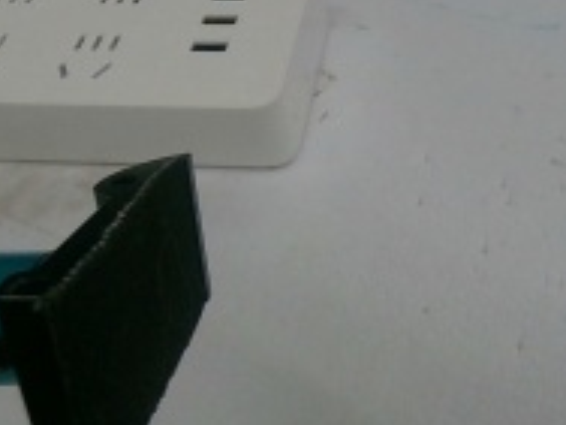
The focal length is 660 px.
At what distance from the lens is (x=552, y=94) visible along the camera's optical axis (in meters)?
0.228

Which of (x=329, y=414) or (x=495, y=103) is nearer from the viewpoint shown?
(x=329, y=414)

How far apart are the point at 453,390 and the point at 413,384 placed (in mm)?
11

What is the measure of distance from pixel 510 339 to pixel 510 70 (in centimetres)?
11.2

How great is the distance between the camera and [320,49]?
0.842ft

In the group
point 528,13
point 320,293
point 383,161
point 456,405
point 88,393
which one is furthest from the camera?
point 528,13

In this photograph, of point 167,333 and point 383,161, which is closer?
point 167,333

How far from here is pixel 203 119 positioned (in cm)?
21.7

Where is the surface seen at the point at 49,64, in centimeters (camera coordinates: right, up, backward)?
(-7.6, 5.0, -23.9)

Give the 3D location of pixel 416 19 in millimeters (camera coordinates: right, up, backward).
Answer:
(56, 80, -266)

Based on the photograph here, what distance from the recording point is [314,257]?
0.206 metres

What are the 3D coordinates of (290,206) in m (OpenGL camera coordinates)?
(0.003, 0.002, -0.221)

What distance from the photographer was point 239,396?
0.184 m

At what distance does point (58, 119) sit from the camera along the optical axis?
0.760ft

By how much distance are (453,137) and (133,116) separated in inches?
4.19

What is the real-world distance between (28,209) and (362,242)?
0.380 ft

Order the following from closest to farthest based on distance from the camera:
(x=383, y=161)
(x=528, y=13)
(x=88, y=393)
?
(x=88, y=393), (x=383, y=161), (x=528, y=13)

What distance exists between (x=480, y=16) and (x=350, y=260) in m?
0.127

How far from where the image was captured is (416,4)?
0.273 m

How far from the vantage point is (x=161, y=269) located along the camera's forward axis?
9.8cm

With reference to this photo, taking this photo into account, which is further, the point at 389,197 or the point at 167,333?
the point at 389,197

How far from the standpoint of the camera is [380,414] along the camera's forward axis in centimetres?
17.2
